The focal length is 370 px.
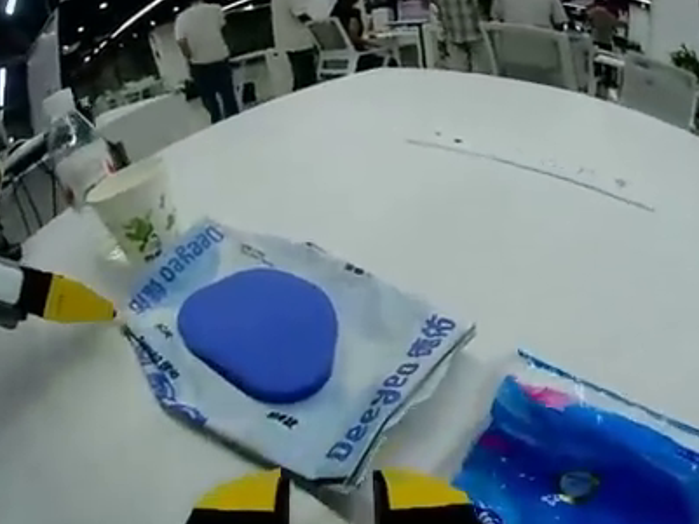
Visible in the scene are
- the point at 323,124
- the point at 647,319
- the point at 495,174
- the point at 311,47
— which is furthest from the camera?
the point at 311,47

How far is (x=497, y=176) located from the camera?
342 millimetres

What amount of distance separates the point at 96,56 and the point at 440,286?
634.2cm

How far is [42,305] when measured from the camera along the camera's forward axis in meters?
0.16

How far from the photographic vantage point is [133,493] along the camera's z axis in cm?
13.0

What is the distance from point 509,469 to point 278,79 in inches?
175.13

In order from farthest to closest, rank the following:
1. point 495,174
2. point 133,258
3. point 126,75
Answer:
point 126,75
point 495,174
point 133,258

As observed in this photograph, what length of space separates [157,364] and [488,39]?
1636 mm

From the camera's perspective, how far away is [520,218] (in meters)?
0.28

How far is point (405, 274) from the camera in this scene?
23.7 centimetres

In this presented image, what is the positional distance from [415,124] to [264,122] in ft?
0.94

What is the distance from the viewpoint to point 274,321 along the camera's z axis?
0.20 meters

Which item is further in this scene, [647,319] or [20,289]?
[647,319]

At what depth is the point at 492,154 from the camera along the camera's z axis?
387mm

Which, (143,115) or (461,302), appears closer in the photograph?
(461,302)

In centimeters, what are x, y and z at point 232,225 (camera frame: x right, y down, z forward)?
(-10.5, -3.5, 32.4)

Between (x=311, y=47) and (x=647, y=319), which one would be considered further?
(x=311, y=47)

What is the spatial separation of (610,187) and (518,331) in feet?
0.85

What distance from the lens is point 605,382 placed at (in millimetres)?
150

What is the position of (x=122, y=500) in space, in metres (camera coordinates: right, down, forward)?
(-0.111, 0.113, 0.126)

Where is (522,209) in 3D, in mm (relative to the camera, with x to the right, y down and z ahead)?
(146, -48, 288)

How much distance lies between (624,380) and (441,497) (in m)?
0.14

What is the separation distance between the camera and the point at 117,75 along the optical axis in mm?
4377
